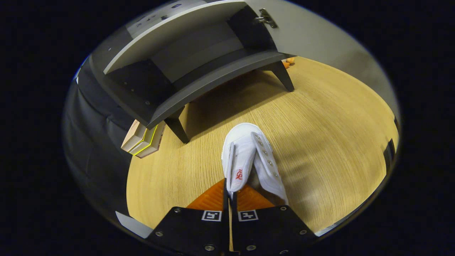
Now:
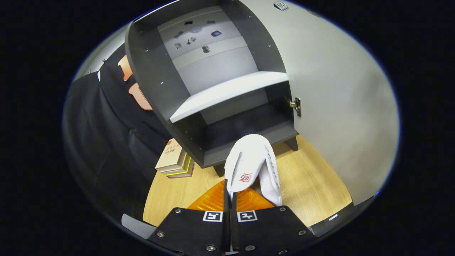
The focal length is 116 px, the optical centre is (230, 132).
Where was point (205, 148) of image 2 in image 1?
[160, 102]
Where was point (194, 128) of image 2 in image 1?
[145, 82]
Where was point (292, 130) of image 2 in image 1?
[275, 53]
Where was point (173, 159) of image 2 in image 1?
[134, 131]
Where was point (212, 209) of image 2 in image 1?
on the gripper
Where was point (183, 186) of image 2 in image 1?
[151, 163]
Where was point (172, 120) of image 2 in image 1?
[107, 71]
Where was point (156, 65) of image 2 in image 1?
out of view
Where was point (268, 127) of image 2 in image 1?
[240, 59]
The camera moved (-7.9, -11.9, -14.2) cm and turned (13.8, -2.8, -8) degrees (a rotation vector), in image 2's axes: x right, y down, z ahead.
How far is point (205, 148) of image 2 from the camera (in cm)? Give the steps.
In image 1: (160, 102)
Lens distortion: too large to triangulate
Depth ≈ 44.9 cm
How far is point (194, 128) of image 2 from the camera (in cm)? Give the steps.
In image 1: (145, 82)
Lens distortion: too large to triangulate
Depth ≈ 43.3 cm
